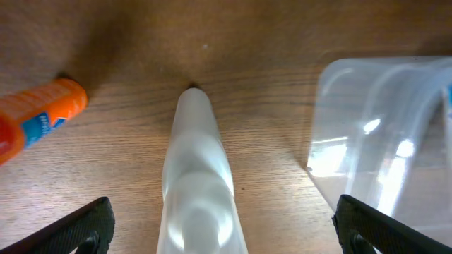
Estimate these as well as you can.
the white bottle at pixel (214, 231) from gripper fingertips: 1.6 centimeters.
